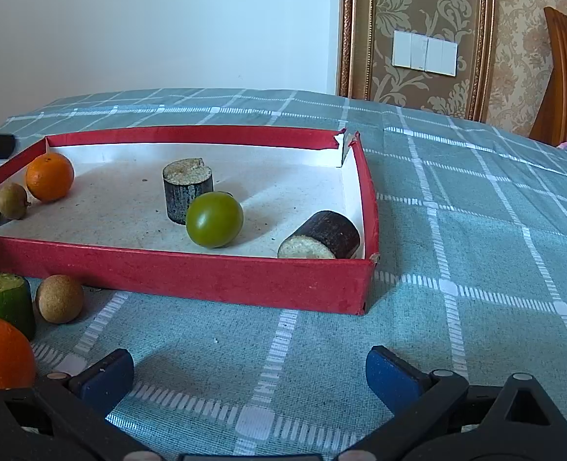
Prompt: How much distance lies between the surface at (262, 141) and the surface at (234, 48), point to point (m)? Roughly is fine.
Response: about 0.63 m

Prompt: How much distance lies between the surface at (374, 30) and the surface at (276, 354), point to point (m)? Roughly is fine.
Response: about 0.81 m

Prompt: How much distance lies between the surface at (531, 353) and the surface at (557, 196), point to point (m)? Roughly is fine.
Response: about 0.29 m

Prompt: Find the distance between the surface at (531, 353) and the camera. Answer in m. Roughly is fine.
Response: about 0.16 m

Prompt: Hey, which is nearer the camera, the surface at (266, 58) or the surface at (276, 354)?
Response: the surface at (276, 354)

Prompt: Which has the lower depth value, the surface at (557, 196) or the surface at (374, 30)?
Response: the surface at (557, 196)

